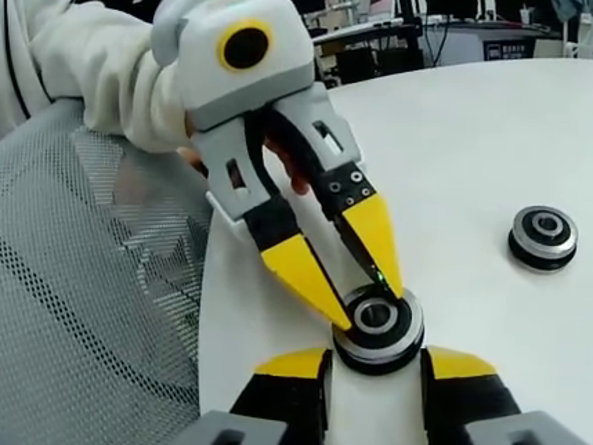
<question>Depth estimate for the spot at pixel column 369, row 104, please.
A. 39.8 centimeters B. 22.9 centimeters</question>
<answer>A</answer>
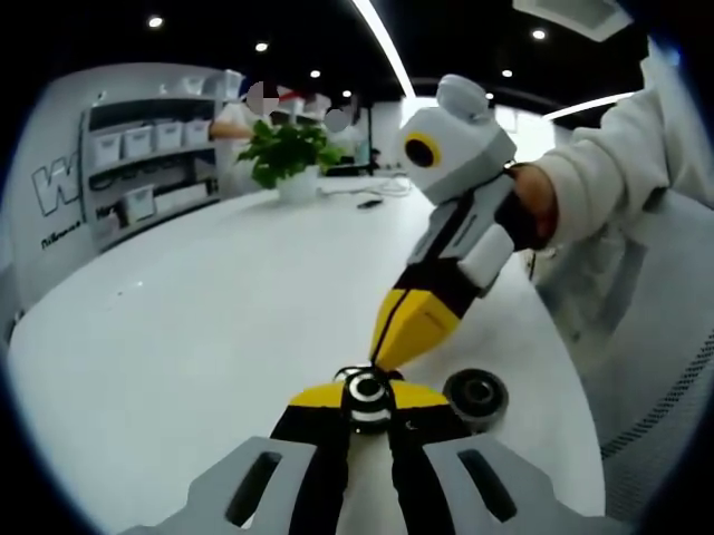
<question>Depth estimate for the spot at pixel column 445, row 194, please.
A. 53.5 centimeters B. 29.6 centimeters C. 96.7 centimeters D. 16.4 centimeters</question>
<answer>D</answer>
